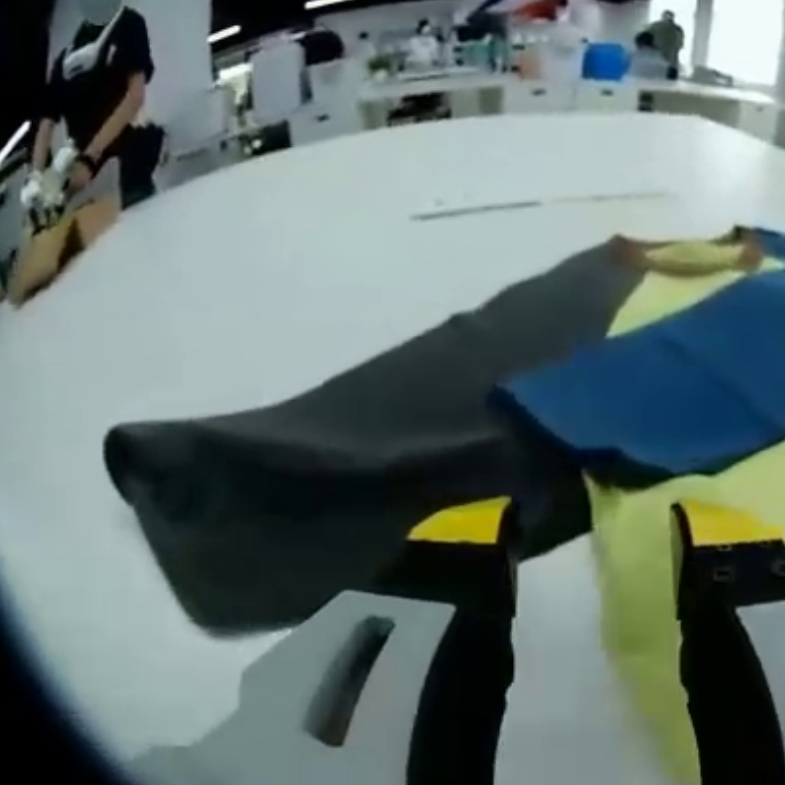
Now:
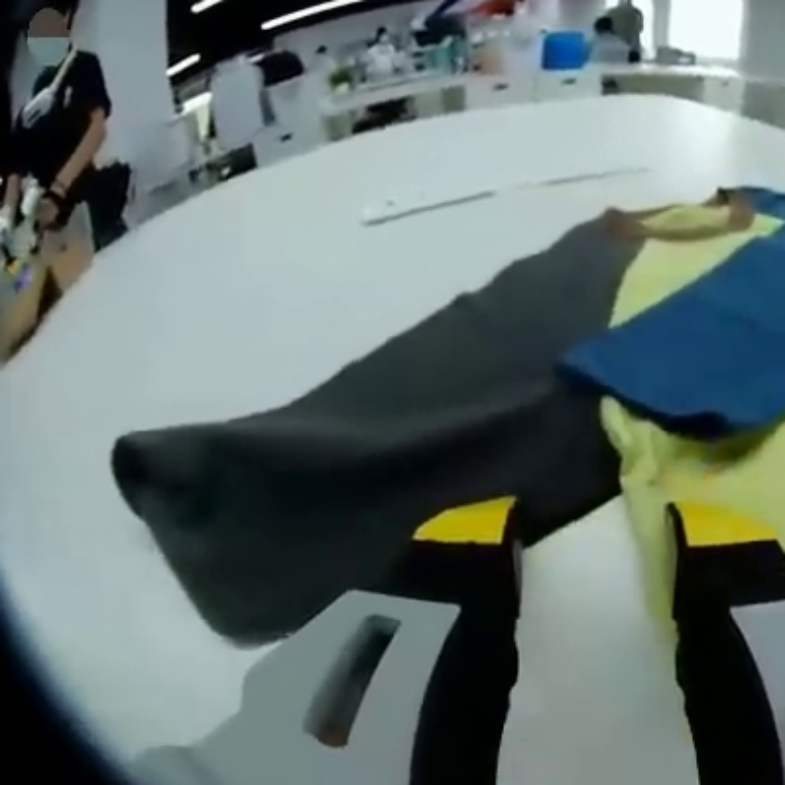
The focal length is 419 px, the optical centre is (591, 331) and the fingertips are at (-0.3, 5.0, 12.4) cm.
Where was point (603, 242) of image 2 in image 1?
[607, 270]
